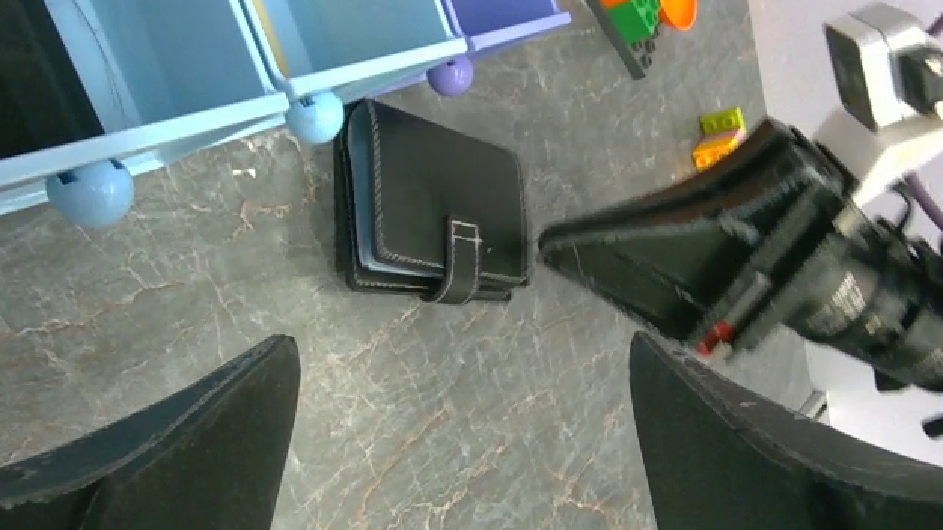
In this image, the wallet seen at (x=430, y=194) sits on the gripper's left.
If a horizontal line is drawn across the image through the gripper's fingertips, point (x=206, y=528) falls below it.
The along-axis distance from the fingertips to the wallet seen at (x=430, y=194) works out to 11.5 centimetres.
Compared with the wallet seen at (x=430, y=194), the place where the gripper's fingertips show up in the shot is lower.
